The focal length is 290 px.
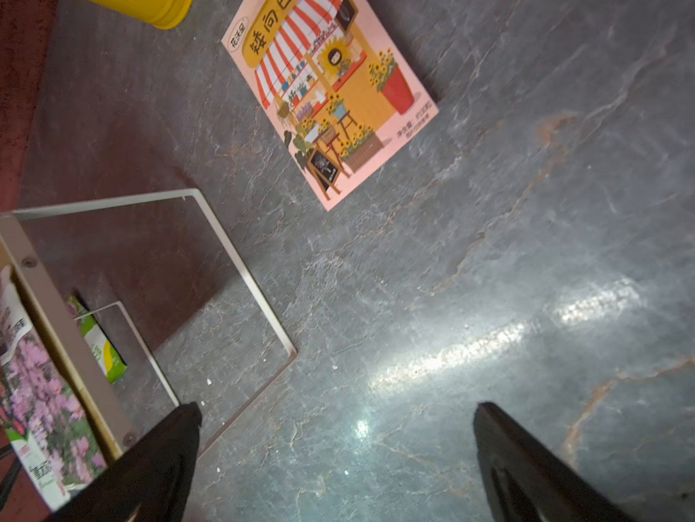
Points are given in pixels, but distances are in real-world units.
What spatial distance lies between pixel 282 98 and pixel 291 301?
178 millimetres

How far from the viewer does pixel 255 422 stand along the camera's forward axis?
385 millimetres

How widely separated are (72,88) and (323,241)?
0.412 metres

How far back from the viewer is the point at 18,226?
0.184 m

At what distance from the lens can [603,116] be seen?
170 millimetres

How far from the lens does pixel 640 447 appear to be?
207 mm

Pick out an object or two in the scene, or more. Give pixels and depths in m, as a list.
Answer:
- pink bag (326,99): 0.230 m

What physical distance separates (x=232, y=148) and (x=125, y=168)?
7.62 inches

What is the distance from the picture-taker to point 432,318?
0.802 feet

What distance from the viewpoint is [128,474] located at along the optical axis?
6.5 cm

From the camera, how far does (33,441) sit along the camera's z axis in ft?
0.879

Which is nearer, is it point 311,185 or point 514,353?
point 514,353

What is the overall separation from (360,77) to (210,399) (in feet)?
1.406

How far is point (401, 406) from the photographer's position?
280 millimetres

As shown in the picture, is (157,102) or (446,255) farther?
(157,102)

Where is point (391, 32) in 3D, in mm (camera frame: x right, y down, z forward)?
(30, -147, 201)

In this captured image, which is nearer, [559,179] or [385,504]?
[559,179]

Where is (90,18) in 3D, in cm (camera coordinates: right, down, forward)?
(-30.2, -26.5, 32.0)
